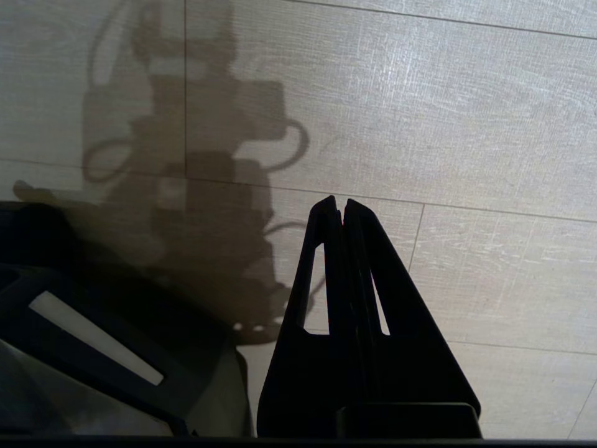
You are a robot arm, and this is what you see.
Input: Determine whether the point at x=188, y=128 is positioned farther from the camera than the point at x=130, y=355. True or false?
Output: True.
Input: Determine whether the point at x=550, y=51 is positioned farther from the camera than the point at x=564, y=226. True or false?
Output: False.
Input: How far is the point at x=99, y=65 from me, looking through this camera? A rough figure will do.
Output: Approximately 17 in.
Input: From the camera, how far is the point at x=534, y=162? A rough figure will do.
Output: Approximately 18 in.
Input: What is the distance between the camera and the point at x=430, y=96? A rough figure will do.
Output: Approximately 17 in.
Input: how far away is the point at x=430, y=96 from the point at x=550, y=51
A rough figure will do.
Output: Approximately 5 in.
